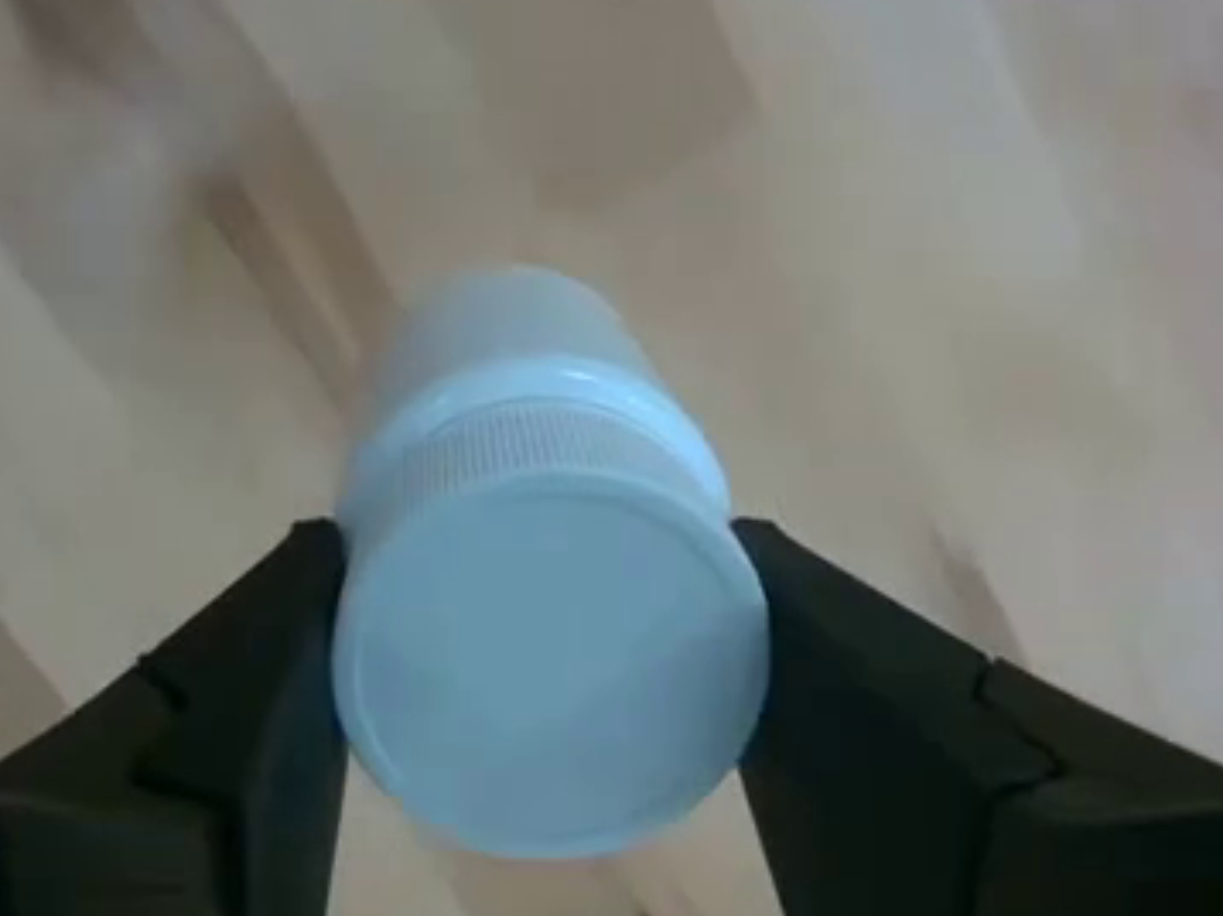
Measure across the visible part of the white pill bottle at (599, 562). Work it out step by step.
Real size ≈ 3.2 cm
Opposite edges: (346, 562), (749, 562)
Size in the image = 749 - 346 = 403 px
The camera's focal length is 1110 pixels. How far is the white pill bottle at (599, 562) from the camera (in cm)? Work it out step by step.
Distance = focal length · real size / size in the image = 1110 · 3.2 / 403 = 8.8 cm
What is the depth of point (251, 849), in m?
0.068
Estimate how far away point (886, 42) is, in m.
0.199
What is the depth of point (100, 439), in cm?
21.4
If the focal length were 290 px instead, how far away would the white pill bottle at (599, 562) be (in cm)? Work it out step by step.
Distance = focal length · real size / size in the image = 290 · 3.2 / 403 = 2.3 cm
